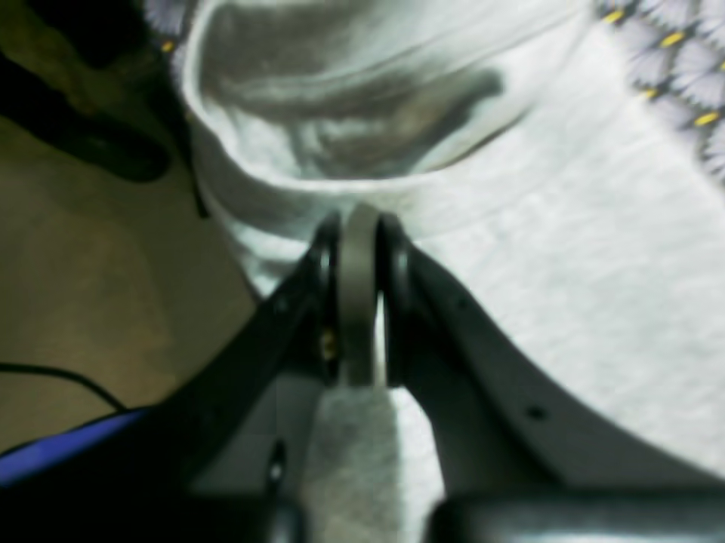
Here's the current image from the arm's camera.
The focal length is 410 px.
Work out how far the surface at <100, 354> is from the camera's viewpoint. 954 mm
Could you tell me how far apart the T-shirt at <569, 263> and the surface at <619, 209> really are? 31 mm
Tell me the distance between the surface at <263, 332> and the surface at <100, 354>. 1066 mm
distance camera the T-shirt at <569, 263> 179 mm
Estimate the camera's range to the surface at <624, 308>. 175 mm
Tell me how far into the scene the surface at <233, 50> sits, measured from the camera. 179 mm
